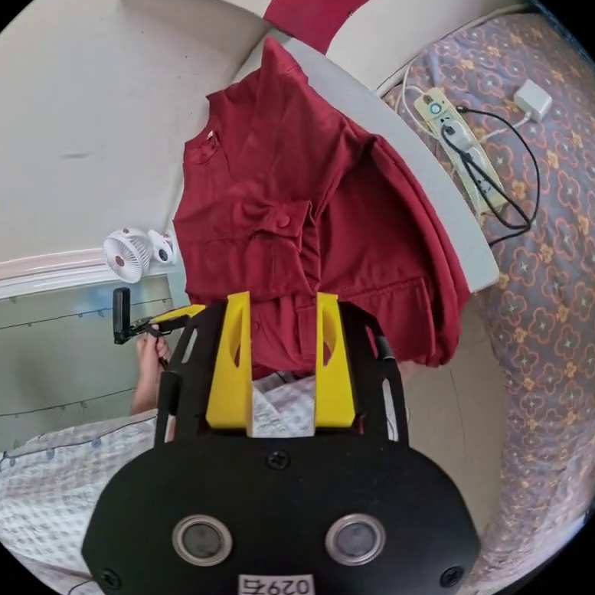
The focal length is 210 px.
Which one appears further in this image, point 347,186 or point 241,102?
point 241,102

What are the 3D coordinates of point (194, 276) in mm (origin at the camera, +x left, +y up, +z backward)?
(273, 56, -525)

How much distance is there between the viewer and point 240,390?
67mm

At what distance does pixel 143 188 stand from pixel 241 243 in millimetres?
541

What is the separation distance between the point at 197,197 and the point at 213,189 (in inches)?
4.00

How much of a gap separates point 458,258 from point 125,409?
110.4 centimetres

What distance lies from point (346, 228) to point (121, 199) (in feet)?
2.53

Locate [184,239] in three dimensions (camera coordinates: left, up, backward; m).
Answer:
(0.342, 0.177, -0.579)

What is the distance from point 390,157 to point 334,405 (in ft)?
0.69

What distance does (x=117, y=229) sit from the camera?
25.37 inches

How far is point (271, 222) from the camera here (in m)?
0.30

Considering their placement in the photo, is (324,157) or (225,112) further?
(225,112)

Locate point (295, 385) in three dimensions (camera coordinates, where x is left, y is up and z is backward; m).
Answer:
(0.002, -0.143, -0.332)

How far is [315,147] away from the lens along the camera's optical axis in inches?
8.55

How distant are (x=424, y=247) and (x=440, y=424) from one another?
1.27m

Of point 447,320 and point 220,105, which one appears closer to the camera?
point 447,320

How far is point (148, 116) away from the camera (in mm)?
337

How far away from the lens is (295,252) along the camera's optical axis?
0.910 ft

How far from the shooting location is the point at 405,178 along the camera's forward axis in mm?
167

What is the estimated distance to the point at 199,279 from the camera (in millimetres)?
505

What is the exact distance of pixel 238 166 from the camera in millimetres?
354
